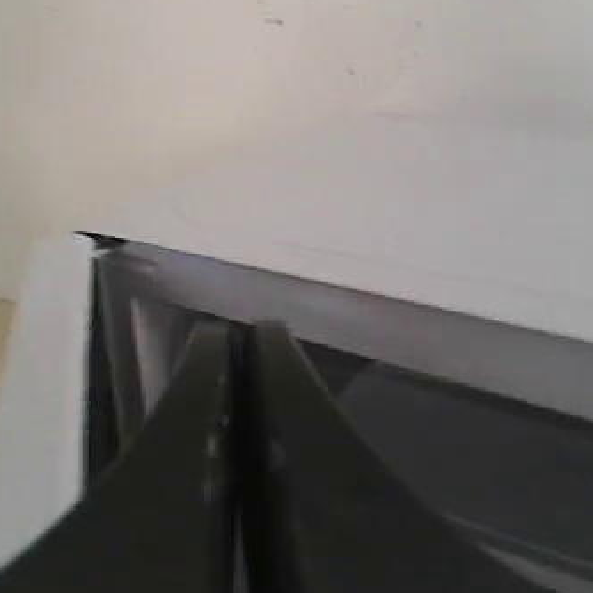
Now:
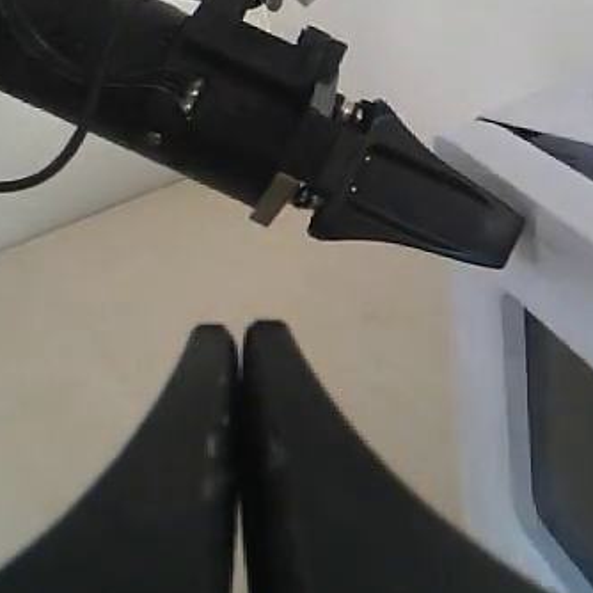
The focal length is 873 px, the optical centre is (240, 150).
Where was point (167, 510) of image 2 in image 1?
on the gripper
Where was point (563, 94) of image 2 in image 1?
[153, 208]
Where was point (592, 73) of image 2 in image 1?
[180, 190]
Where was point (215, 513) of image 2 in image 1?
on the gripper
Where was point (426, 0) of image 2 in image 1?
[62, 133]
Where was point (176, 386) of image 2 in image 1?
on the gripper
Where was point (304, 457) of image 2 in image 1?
on the gripper
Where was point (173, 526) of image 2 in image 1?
on the gripper
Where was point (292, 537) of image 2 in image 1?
on the gripper
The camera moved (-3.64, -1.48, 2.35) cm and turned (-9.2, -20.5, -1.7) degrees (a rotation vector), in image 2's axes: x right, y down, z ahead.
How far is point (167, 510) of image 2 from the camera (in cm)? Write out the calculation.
Same point in image 1: it moves with the camera, so can't triangulate
Estimated depth: about 7.3 cm
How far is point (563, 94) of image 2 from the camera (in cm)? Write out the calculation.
Same point in image 1: (153, 208)
Lens distortion: small
With the camera's turn undone = (153, 208) rotated by (9.2, 20.5, 1.7) degrees = (472, 68)
Shift in x = 472 - 563 = -91 px
Pixels from centre = 472 - 240 = 232 px
Depth = (focal length * move right - pixels from centre * move ahead) / shift = (873 * (-3.64) - 232 * 2.35) / (-91) = (-3177.72 - 545.2) / (-91) = -3722.92 / (-91) = 40.9 cm
